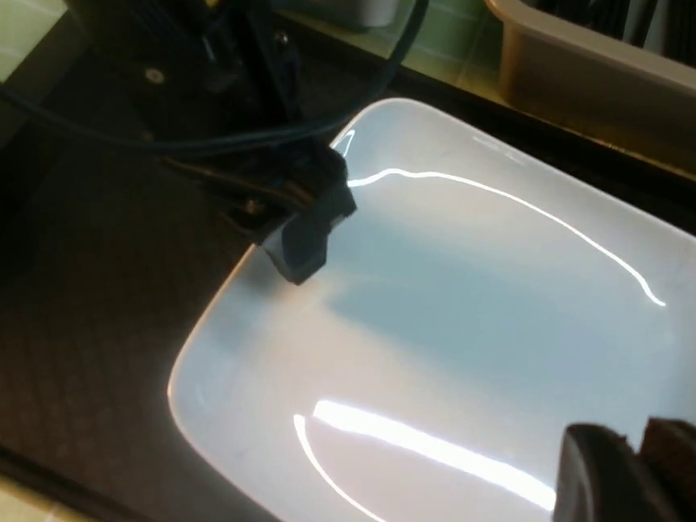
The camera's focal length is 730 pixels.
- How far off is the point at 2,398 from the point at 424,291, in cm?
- It comes to 21.1 cm.
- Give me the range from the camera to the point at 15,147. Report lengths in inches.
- 14.6 in, roughly.
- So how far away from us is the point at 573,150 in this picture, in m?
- It's about 0.434 m away.
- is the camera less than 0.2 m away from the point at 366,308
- No.
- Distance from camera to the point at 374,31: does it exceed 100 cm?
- No.
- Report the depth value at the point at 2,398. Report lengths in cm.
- 33.6 cm.
